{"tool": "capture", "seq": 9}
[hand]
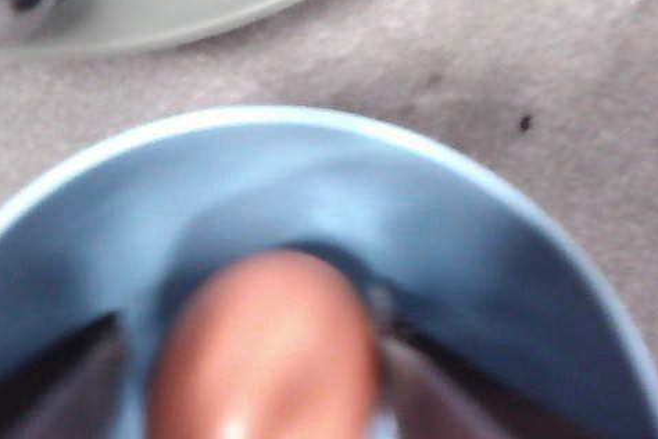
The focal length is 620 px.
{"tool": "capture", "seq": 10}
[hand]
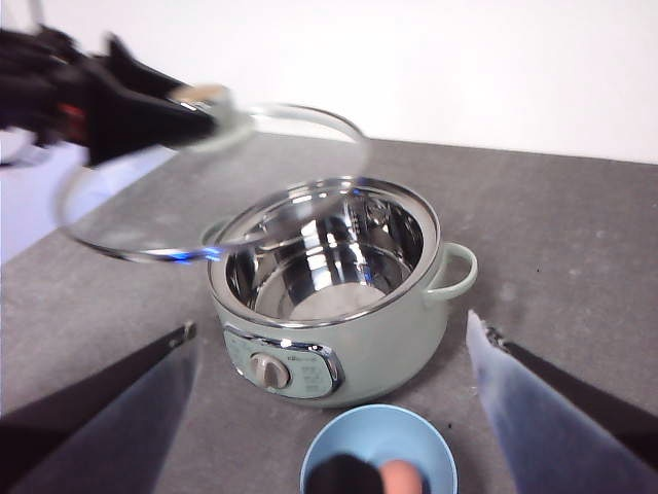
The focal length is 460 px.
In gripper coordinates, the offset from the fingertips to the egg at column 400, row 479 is 50 mm right, 233 mm down and 161 mm forward.
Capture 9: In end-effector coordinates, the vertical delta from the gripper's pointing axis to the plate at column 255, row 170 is 36 mm up.
